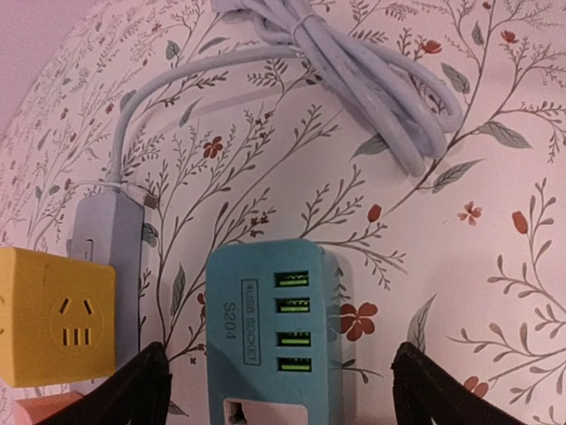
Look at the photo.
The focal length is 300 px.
- With one ping from a sonar on the camera, would it pick up the echo off the yellow cube at column 56, row 298 before the one off the grey power strip at column 109, row 219?
= yes
- Which way should a virtual pan shift the view, right or left, so that the yellow cube at column 56, row 298 drifts toward the edge?
= right
- After exchanging the two side halves of this picture, would the right half contain the yellow cube at column 56, row 298?
= yes
